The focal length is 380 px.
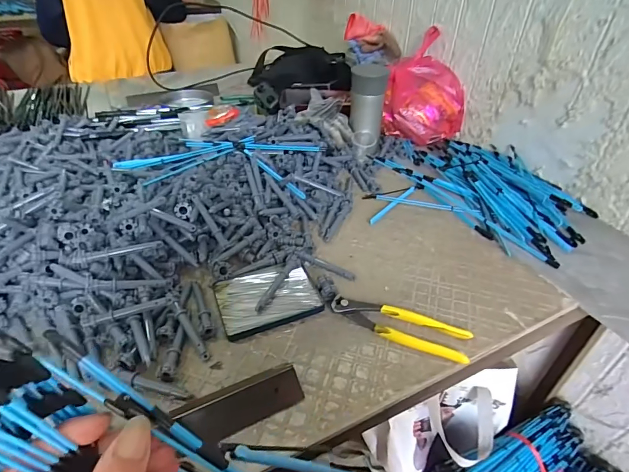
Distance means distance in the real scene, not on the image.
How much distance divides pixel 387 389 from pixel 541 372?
597 mm

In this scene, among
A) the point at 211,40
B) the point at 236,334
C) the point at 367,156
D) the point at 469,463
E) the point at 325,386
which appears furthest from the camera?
the point at 211,40

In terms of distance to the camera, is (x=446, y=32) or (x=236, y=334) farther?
(x=446, y=32)

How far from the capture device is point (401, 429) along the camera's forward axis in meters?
0.753

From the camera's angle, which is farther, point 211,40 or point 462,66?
point 211,40

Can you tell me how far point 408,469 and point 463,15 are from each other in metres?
0.908

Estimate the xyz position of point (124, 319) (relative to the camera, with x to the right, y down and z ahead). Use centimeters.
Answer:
(-22.0, 9.6, 44.2)

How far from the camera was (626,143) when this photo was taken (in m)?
0.572

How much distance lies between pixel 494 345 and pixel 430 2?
2.405 feet

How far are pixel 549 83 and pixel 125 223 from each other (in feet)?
2.319

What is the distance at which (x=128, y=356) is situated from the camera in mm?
422

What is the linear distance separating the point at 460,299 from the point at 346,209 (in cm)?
23.5

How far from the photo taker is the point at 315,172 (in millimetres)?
681

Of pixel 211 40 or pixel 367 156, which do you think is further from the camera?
pixel 211 40

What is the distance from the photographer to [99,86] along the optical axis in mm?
1118

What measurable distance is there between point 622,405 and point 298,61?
1.037 m

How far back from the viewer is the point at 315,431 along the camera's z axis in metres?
0.374

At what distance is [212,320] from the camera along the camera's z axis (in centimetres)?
46.9

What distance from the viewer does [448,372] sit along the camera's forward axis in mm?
422

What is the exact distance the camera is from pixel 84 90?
1.086 m

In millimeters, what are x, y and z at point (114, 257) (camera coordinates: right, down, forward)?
(-256, 27, 489)

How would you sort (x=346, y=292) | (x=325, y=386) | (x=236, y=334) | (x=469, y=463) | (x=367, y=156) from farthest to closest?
(x=367, y=156)
(x=469, y=463)
(x=346, y=292)
(x=236, y=334)
(x=325, y=386)

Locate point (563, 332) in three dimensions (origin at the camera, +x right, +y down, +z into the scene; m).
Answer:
(0.484, 0.187, 0.743)
